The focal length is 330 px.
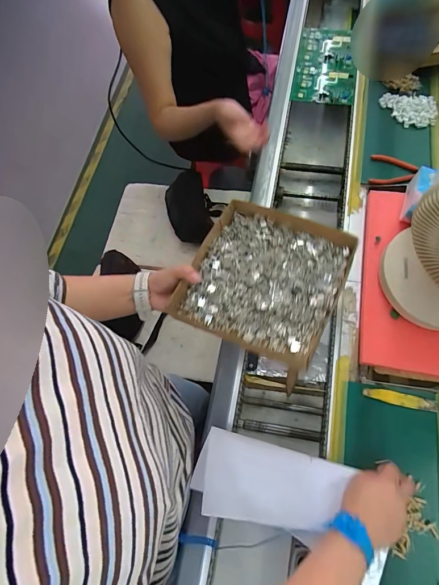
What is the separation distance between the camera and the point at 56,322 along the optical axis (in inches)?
11.58

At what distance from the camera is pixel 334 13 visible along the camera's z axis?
93.8 centimetres

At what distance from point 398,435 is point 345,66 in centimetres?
85.0

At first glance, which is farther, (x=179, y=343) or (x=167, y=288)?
(x=179, y=343)

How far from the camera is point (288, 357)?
42.8 cm

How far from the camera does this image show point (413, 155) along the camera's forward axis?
783mm

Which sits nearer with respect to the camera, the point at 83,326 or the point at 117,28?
the point at 83,326

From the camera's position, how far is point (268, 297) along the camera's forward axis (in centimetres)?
46.0

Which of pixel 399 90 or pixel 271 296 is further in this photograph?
pixel 399 90

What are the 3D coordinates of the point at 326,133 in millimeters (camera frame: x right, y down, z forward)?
(312, -458, 892)

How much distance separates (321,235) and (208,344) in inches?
17.99

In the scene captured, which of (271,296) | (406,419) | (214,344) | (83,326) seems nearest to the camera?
(83,326)

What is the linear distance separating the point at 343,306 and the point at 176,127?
1.794ft

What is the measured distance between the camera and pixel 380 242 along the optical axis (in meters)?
0.59

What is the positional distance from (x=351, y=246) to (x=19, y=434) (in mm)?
445

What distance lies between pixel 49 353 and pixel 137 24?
0.68 metres

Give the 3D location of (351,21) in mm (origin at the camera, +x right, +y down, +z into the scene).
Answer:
(411, -838, 934)

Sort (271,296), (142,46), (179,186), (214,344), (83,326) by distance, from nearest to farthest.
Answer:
(83,326)
(271,296)
(142,46)
(214,344)
(179,186)

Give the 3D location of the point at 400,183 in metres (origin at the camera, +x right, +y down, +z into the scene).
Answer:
(0.385, -0.233, 0.641)

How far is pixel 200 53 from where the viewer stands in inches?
34.04

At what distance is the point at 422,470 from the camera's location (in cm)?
49.8

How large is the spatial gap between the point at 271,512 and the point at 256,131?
2.056ft

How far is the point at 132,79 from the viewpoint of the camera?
1.69 m
